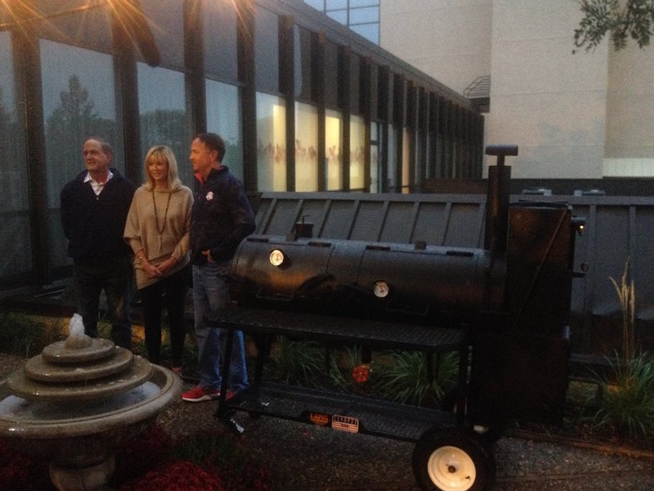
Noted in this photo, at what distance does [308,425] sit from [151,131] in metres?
5.88

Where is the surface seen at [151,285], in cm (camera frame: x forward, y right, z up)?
(522, -142, -32)

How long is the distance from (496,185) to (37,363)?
2.65 m

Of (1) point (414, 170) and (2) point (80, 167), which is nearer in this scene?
(2) point (80, 167)

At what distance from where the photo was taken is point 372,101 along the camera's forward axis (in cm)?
1645

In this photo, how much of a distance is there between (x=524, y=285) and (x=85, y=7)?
6.44 m

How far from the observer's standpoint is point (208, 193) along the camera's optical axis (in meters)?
4.65

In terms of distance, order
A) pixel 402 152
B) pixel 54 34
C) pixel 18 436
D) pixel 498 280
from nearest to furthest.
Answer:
pixel 18 436 → pixel 498 280 → pixel 54 34 → pixel 402 152

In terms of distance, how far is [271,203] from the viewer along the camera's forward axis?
26.6ft

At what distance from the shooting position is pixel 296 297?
405cm

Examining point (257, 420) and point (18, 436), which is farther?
point (257, 420)

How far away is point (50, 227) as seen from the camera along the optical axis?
8.47 m

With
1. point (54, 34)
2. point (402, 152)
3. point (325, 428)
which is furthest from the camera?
point (402, 152)

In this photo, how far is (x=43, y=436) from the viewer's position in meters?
2.47

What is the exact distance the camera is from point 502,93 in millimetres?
28036

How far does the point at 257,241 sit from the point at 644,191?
22313mm

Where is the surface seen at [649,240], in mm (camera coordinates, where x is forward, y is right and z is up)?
(6138, 3077, 49)

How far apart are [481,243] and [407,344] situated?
3.66 m

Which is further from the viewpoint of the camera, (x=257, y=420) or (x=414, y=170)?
(x=414, y=170)

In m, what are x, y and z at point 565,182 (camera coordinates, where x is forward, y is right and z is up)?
(25.11, 9.29, 2.44)

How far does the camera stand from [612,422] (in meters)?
4.55

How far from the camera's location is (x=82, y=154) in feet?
28.7

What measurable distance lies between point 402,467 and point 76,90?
266 inches
